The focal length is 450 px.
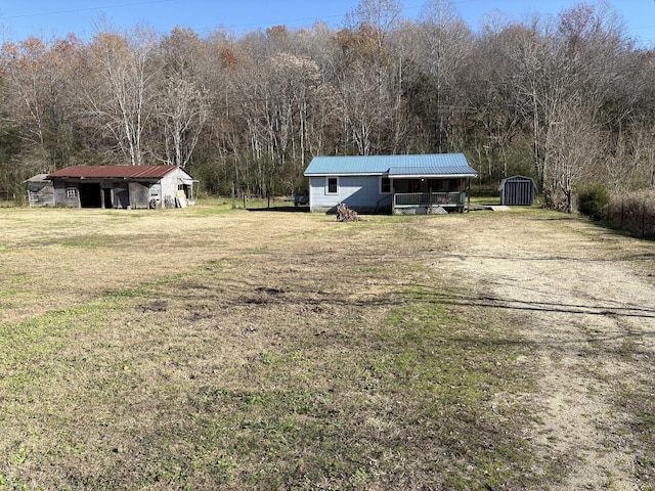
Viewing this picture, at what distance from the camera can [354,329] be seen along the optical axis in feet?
18.5

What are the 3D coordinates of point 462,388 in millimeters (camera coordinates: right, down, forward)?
(1202, 1276, 4027)

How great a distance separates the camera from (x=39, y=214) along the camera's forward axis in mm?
26516

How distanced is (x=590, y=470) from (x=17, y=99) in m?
51.6

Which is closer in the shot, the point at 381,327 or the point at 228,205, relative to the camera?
the point at 381,327

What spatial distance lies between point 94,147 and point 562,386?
47223 mm

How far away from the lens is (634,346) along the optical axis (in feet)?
16.3

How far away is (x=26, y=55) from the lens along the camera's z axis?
142 ft

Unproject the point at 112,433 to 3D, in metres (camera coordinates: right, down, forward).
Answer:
(-1.60, 1.39, 3.34)

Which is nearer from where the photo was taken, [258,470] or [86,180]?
[258,470]

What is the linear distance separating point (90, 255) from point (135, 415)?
9.40 metres

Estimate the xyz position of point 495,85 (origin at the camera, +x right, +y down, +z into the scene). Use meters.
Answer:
(15.87, -15.10, 42.50)

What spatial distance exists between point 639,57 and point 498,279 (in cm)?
4406

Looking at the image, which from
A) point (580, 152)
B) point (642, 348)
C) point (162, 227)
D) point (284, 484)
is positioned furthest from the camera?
point (580, 152)

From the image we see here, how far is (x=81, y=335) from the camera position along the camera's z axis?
546 centimetres

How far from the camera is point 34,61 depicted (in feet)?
141

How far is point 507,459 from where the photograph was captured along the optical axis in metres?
2.99

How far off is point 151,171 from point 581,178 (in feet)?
88.6

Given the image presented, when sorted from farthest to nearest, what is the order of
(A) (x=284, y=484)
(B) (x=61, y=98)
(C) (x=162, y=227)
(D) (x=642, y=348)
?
(B) (x=61, y=98)
(C) (x=162, y=227)
(D) (x=642, y=348)
(A) (x=284, y=484)

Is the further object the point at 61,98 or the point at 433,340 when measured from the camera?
the point at 61,98

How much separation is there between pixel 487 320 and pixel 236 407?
3.65m

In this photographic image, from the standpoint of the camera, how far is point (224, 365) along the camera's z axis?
179 inches

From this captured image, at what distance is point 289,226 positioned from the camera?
19250 mm
